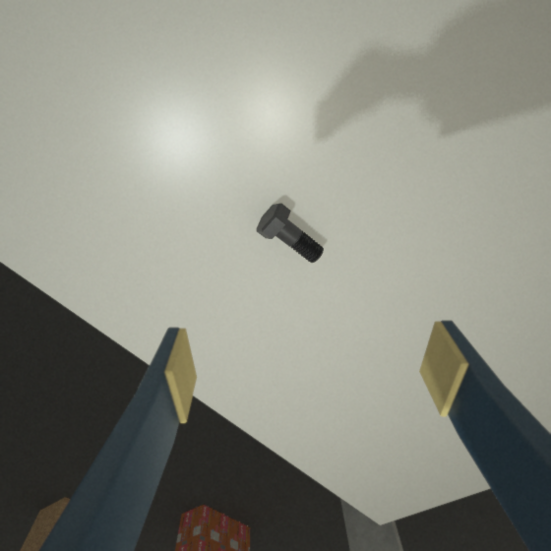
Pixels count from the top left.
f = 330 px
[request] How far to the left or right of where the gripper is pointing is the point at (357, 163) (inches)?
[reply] right by 2.5 inches
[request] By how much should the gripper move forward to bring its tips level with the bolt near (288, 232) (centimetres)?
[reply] ~19.4 centimetres
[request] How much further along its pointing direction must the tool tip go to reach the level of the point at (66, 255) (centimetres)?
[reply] ~21.3 centimetres
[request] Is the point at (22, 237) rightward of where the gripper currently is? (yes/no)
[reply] no
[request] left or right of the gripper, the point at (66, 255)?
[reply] left
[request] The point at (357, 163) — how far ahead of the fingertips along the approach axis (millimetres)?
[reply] ~220 millimetres
